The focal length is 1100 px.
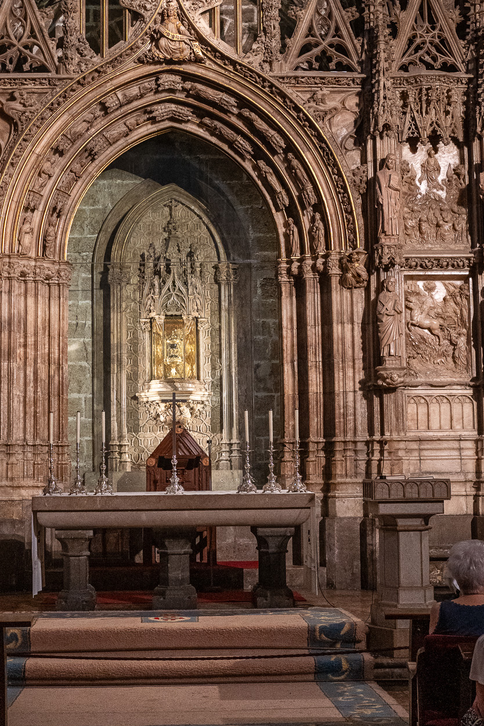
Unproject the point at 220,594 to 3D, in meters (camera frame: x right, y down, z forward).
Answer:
(-0.24, 2.54, 12.17)

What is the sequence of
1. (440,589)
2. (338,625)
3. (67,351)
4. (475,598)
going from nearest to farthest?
1. (475,598)
2. (338,625)
3. (440,589)
4. (67,351)

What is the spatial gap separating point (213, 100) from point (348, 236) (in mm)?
2516

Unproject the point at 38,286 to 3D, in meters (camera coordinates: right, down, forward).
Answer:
(-2.57, -0.96, 13.69)

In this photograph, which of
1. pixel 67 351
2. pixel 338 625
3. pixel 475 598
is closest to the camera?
pixel 475 598

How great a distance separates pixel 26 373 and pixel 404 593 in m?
5.87

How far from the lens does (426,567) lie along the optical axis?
9.99m

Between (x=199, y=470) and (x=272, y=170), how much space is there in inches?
157

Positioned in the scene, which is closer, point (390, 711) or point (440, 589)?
point (390, 711)

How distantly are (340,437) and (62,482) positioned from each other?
3494 millimetres

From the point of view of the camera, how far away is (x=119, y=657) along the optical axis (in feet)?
30.5

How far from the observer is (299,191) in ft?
46.0

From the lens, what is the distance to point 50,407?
1380 centimetres

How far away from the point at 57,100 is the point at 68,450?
14.6ft

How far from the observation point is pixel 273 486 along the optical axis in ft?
37.8

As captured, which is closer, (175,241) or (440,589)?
(440,589)

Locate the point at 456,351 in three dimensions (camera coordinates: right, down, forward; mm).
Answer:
(2649, -149, 13714)

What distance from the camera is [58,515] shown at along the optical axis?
425 inches

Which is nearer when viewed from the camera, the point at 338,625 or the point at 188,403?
the point at 338,625

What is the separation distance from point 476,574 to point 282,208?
28.8 feet

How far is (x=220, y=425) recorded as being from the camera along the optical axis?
53.3 ft

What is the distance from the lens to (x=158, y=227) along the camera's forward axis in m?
16.8

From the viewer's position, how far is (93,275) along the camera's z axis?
16.5m
